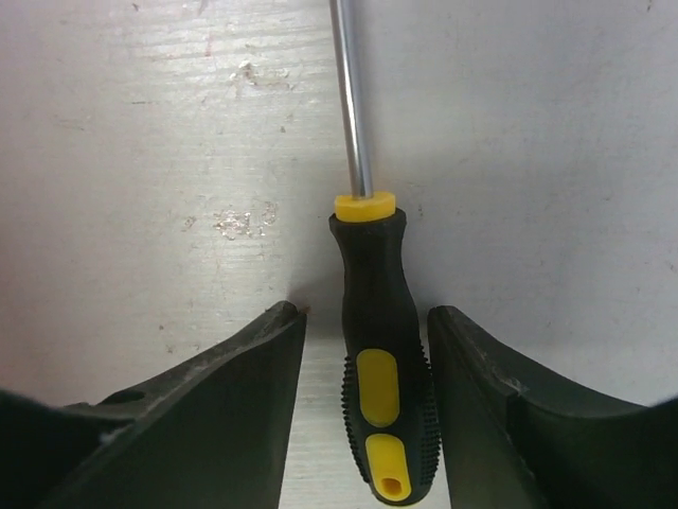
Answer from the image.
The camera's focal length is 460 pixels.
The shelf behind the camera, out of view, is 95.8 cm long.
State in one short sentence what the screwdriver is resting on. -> The screwdriver is on a pale, scuffed surface.
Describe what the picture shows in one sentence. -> A screwdriver with a black and yellow handle lies on a scuffed, light-coloured surface between the two dark fingers of a gripper.
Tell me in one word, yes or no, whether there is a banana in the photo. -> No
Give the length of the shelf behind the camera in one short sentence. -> The shelf behind the camera is 95.8 cm long.
How far is the screwdriver at [381, 396] from where the picture was taken (centimeters)? Answer in a sentence. -> Looking through the camera, the screwdriver at [381, 396] is about 13.1 centimetres away.
Can you tell how far the spot at pixel [393, 296] is from the camera (centimeters)? Answer in a sentence. -> In camera coordinates, the spot at pixel [393, 296] has a depth of 12.7 centimetres.
